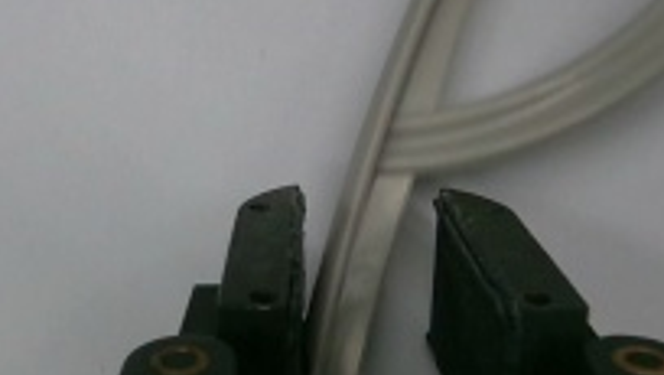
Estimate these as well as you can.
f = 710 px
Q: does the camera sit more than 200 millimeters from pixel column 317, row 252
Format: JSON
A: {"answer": false}
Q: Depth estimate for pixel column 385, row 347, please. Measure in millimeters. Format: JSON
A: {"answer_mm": 93}
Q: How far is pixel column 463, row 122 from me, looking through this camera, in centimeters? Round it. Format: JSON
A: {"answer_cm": 9}
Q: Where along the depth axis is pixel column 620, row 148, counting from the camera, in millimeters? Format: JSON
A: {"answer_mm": 97}
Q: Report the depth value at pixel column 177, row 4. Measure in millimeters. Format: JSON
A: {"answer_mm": 124}
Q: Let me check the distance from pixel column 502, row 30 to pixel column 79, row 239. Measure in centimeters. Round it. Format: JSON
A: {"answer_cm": 7}
